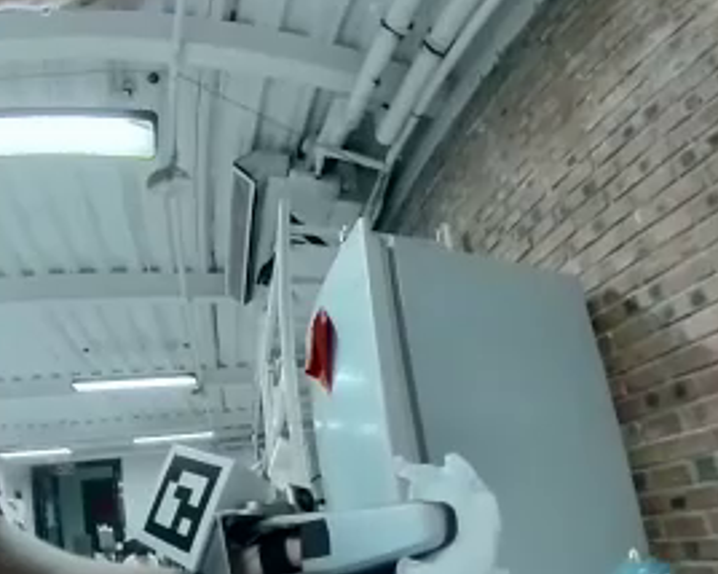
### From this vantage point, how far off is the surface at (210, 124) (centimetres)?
214.5 cm.

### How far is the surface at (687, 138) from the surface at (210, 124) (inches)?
81.6 in.

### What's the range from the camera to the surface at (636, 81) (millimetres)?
831 mm.

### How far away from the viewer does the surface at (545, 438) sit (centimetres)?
61.8 cm.

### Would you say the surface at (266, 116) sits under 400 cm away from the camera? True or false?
True.

